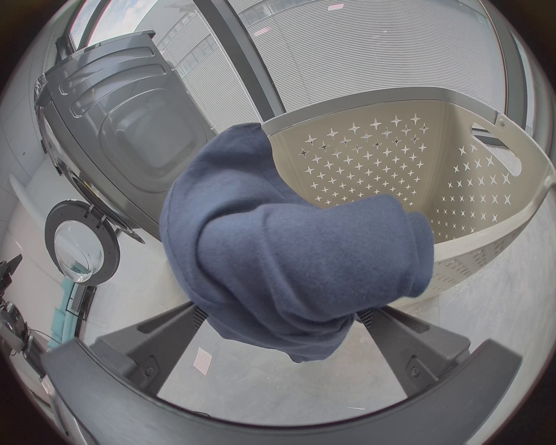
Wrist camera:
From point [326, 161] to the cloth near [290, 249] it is 10.6 inches.
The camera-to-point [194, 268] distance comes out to 2.5 inches.
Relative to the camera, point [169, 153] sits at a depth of 12.5 inches.
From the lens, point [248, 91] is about 20.3 inches away.
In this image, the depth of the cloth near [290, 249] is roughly 2.1 inches.
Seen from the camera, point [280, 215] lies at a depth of 2.5 inches.
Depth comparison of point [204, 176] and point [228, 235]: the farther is point [204, 176].
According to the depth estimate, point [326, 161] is 10.7 inches from the camera.
